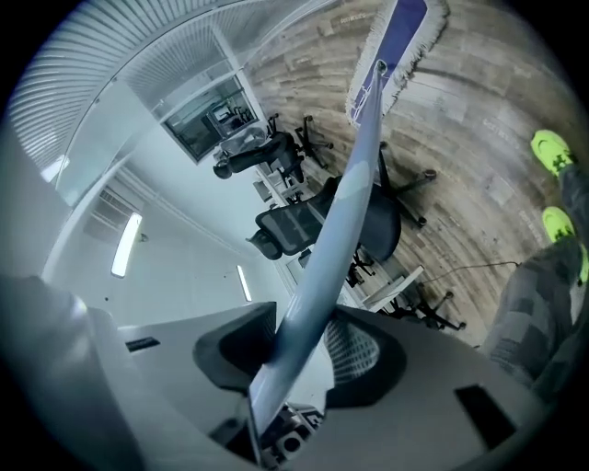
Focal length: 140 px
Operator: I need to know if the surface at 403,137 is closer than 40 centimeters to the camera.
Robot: nope
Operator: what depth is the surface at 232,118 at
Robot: 243.0 centimeters
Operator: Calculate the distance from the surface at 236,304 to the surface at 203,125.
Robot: 463.3 centimeters
